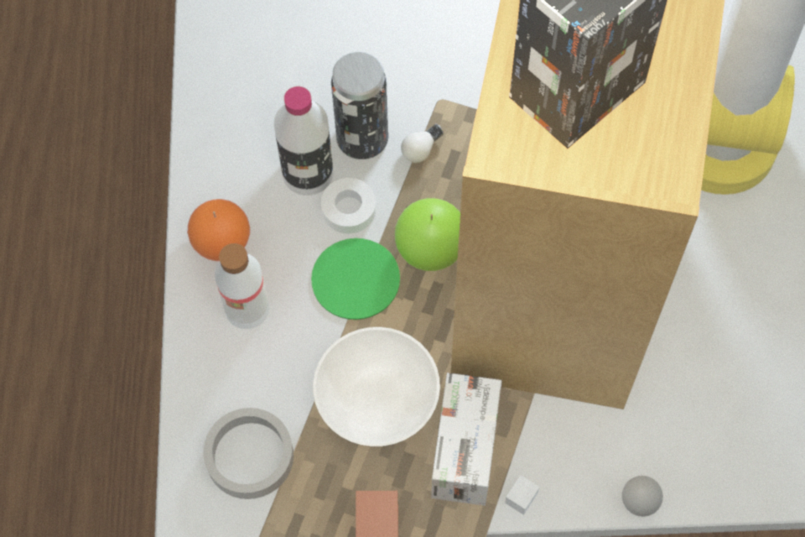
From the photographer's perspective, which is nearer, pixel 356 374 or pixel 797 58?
pixel 356 374

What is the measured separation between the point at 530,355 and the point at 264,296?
0.307 metres

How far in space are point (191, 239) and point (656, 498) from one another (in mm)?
584

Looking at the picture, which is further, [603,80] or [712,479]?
[712,479]

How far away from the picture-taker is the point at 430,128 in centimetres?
170.0

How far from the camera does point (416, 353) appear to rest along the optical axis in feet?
5.156

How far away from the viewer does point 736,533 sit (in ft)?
7.660

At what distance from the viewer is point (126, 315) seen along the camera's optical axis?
2.509 meters

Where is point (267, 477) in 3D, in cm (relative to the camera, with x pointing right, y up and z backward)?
(-14.6, -22.4, -154.2)

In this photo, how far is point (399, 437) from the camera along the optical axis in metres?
1.530

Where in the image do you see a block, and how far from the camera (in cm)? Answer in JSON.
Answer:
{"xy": [521, 494], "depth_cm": 150.8}

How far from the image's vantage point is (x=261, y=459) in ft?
5.088

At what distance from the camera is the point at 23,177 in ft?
8.628

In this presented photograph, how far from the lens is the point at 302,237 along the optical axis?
5.465 feet

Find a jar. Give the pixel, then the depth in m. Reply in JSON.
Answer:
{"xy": [360, 105], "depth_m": 1.594}

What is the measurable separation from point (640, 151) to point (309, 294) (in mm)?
558

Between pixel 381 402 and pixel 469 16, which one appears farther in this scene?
pixel 469 16

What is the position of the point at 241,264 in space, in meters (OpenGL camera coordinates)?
(-0.169, 0.004, -1.499)

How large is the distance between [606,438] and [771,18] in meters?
0.475
